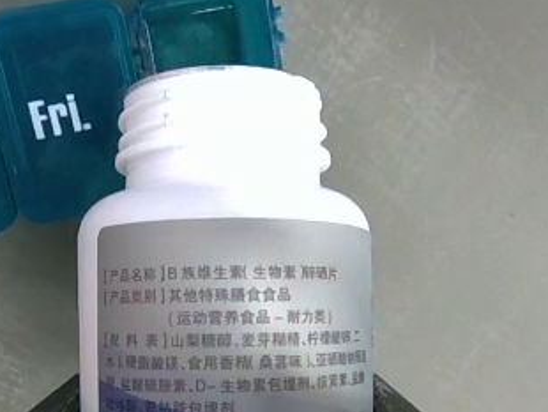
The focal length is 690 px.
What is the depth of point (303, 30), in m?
0.158
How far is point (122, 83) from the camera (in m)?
0.132
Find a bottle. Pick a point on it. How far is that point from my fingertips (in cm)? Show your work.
Where the fingertips would meet: at (229, 389), depth ≈ 14.9 cm
Bottle: at (225, 271), depth ≈ 9.8 cm
Ahead = object depth - fingertip depth = 9.8 - 14.9 = -5.1 cm
Right of the fingertips ≈ -0.1 cm
Down from the fingertips ≈ -2.3 cm
Distance = √(ahead² + right² + down²) = √((-5.1)² + (-0.1)² + (-2.3)²) = 5.6 cm
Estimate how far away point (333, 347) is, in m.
0.103
